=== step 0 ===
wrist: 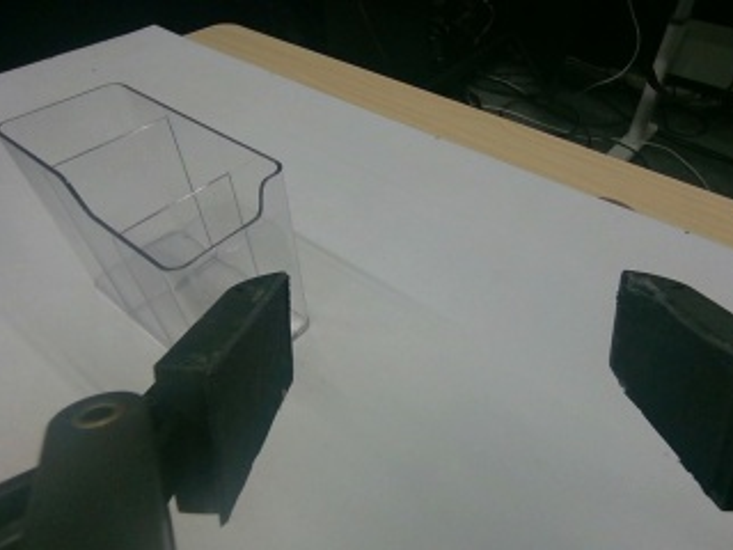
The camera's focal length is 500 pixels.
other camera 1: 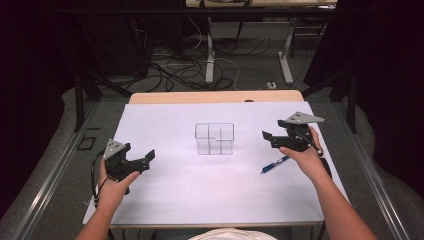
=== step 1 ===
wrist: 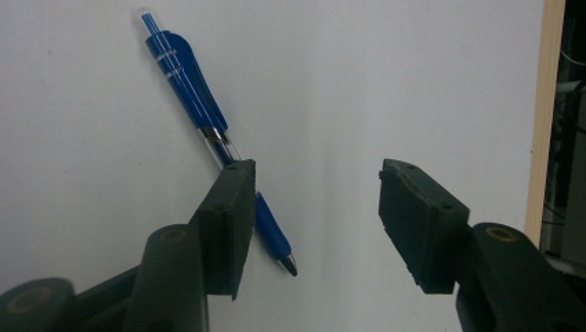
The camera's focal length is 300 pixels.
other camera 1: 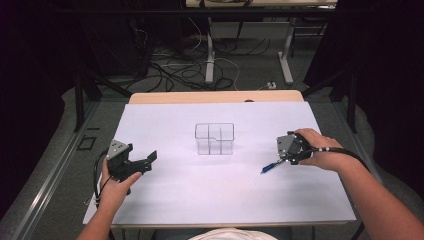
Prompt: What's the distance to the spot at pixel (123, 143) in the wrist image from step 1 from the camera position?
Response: 13.0 cm

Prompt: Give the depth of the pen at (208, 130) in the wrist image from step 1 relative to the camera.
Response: 14.2 cm

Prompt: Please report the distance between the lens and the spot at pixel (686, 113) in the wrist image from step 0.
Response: 162.7 cm

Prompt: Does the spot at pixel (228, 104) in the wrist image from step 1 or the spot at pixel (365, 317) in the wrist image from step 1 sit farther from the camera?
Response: the spot at pixel (365, 317) in the wrist image from step 1

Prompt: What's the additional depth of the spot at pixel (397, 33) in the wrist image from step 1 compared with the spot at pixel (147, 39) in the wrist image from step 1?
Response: 6.8 cm

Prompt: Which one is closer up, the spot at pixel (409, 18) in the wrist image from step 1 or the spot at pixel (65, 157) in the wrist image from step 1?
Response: the spot at pixel (65, 157) in the wrist image from step 1

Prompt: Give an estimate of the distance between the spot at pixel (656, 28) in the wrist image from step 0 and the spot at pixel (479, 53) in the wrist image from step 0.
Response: 57.8 cm

